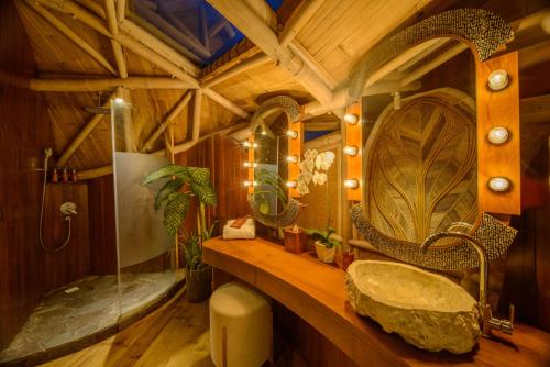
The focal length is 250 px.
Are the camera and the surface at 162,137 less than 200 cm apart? No.
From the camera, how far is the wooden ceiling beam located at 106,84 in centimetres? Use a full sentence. The range from the camera to the wooden ceiling beam located at 106,84 is 205 cm.
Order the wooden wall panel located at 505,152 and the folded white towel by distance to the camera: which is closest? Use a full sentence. Looking at the wooden wall panel located at 505,152 and the folded white towel, what sits nearer the lens is the wooden wall panel.
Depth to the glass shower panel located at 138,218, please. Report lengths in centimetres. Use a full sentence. The distance between the camera and the glass shower panel located at 138,218 comes out to 213 cm.
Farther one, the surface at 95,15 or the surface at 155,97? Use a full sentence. Of the surface at 95,15 and the surface at 155,97, the one sitting further away is the surface at 155,97.
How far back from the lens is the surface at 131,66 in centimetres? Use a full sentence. In this image, the depth of the surface at 131,66 is roughly 207 cm.
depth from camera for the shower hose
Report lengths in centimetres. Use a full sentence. The shower hose appears at a camera distance of 221 cm.
